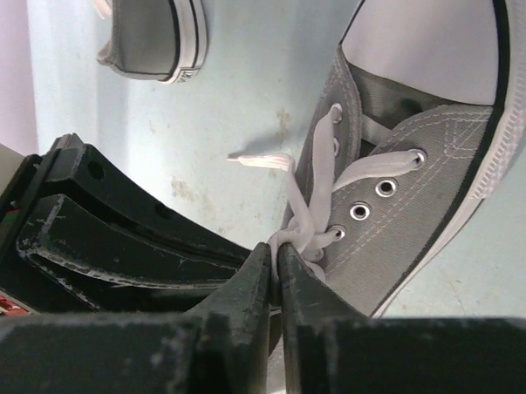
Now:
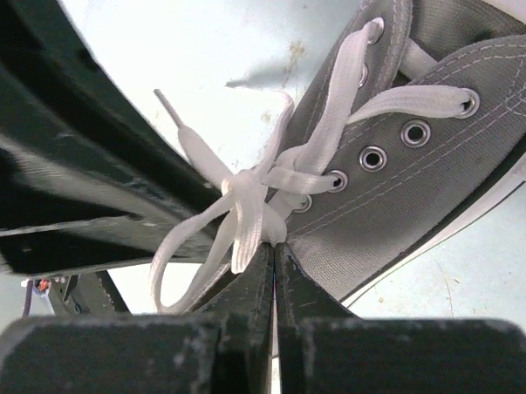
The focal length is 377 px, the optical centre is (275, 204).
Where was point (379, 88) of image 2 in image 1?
[351, 156]
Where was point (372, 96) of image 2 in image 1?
[346, 164]
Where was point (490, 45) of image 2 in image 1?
[420, 118]
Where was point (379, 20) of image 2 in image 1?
[338, 105]
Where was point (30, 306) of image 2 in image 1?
hidden
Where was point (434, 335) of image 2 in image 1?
on the gripper
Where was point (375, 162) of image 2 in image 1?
[362, 213]
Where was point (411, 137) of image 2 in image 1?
[384, 190]
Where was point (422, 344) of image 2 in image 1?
on the gripper
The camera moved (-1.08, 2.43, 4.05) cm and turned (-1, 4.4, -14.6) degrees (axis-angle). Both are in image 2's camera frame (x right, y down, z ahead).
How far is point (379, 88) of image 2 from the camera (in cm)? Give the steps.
Same point in image 1: (351, 156)
Lens distortion: small
Without the rotation = (351, 156) rotated by (1, -4.4, 14.6) degrees = (332, 167)
Parallax in y = 167 - 88 = 79 px
Pixels from centre = 167 - 204 = -37 px
Depth = (focal length * move down - pixels from centre * move ahead) / parallax = (377 * 2.43 - (-37) * 4.05) / 79 = (916.11 - (-149.85)) / 79 = 1065.96 / 79 = 13.5 cm
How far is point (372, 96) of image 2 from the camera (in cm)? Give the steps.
Same point in image 1: (346, 164)
Lens distortion: small
Without the rotation = (346, 164) rotated by (1, -4.4, 14.6) degrees = (325, 173)
Parallax in y = 173 - 96 = 77 px
Pixels from centre = 173 - 204 = -31 px
Depth = (focal length * move down - pixels from centre * move ahead) / parallax = (377 * 2.43 - (-31) * 4.05) / 77 = (916.11 - (-125.55)) / 77 = 1041.66 / 77 = 13.5 cm
